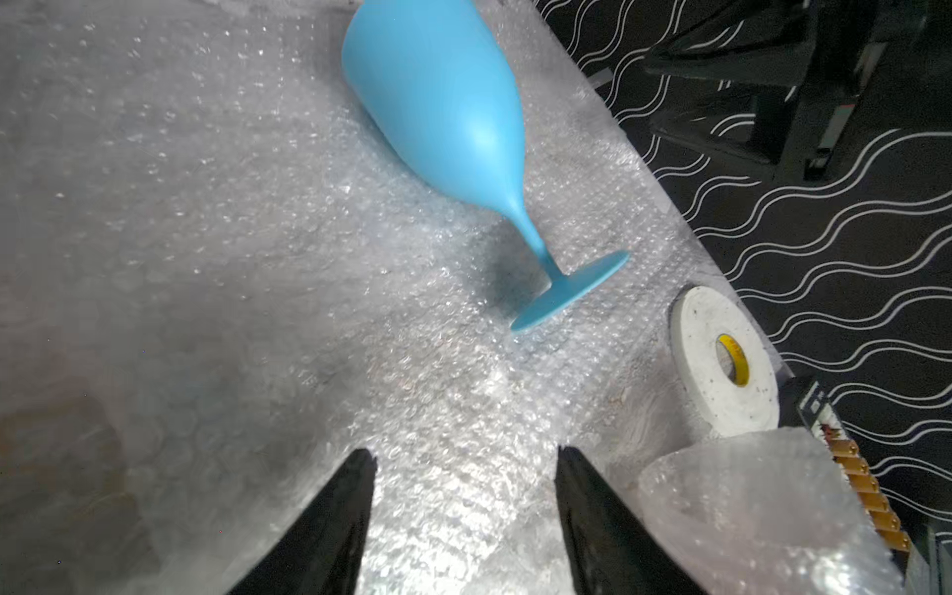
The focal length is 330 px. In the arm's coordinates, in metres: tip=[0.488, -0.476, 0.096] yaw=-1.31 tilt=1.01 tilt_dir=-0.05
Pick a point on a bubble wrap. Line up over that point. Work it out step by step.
Bubble wrap: pixel (437, 413)
Where the gripper would land: (402, 471)
Gap right in the picture ≈ 0.016 m
Gap up in the picture ≈ 0.024 m
Picture right, in the arm's axes = (cos(yaw), sin(yaw)) = (cos(-1.31), sin(-1.31)) = (0.258, -0.966)
Picture up, in the arm's axes = (-sin(yaw), cos(yaw)) = (0.966, 0.258)
Move = gap right × picture right + gap up × picture up = 0.016 × (0.258, -0.966) + 0.024 × (0.966, 0.258) = (0.027, -0.009) m
Target = tip + move = (0.488, -0.476) + (0.027, -0.009) = (0.515, -0.485) m
Distance to move = √(0.027² + (-0.009)²) = 0.028 m
Already lined up (within 0.02 m)? 0.028 ≥ 0.02, so no
